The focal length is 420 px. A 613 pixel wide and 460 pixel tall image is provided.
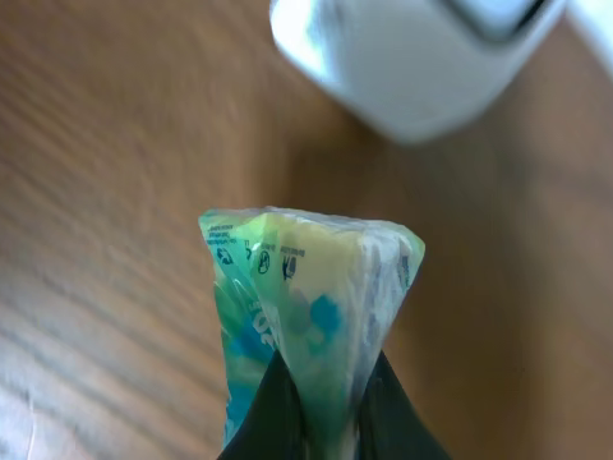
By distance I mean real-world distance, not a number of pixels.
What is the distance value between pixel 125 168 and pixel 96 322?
6.4cm

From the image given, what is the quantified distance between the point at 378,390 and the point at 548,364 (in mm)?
240

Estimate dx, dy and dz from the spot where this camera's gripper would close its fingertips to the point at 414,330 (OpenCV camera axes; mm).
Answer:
(56, 19, 126)

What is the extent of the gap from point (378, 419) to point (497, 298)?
20.5 cm

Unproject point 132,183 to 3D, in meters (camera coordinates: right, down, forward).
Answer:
(-0.072, -0.019, 0.173)

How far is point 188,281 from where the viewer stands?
18.2cm

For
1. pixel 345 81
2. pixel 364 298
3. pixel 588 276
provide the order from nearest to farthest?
pixel 364 298 → pixel 345 81 → pixel 588 276

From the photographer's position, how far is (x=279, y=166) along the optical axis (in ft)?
0.632

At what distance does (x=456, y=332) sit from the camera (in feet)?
0.757

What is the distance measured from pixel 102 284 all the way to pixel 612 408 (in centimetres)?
32.9

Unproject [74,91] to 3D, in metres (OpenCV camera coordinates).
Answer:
(-0.091, -0.055, 0.164)

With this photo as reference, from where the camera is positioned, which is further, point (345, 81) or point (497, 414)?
point (497, 414)

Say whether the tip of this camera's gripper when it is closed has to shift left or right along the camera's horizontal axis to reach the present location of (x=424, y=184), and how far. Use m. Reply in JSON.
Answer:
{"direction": "right", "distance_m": 0.061}

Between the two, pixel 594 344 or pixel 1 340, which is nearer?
pixel 1 340

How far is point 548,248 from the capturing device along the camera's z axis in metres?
0.252

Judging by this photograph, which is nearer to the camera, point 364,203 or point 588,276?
point 364,203

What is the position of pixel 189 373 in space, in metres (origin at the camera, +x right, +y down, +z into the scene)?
(-0.051, 0.063, 0.184)

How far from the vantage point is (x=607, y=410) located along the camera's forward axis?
27.6 cm

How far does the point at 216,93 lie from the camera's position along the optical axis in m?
0.182

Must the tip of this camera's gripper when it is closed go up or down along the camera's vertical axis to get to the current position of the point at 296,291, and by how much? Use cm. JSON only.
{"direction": "up", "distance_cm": 2.3}

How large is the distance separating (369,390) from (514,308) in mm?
208

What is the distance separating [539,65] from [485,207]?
0.095 metres

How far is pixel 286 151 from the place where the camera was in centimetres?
19.4

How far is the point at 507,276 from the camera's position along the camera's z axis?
0.242 metres

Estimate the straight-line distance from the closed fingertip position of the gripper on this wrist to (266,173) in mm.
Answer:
115

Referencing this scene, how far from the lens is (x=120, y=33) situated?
169 millimetres

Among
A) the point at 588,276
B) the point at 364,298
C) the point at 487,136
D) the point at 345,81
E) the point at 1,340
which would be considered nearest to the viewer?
the point at 364,298
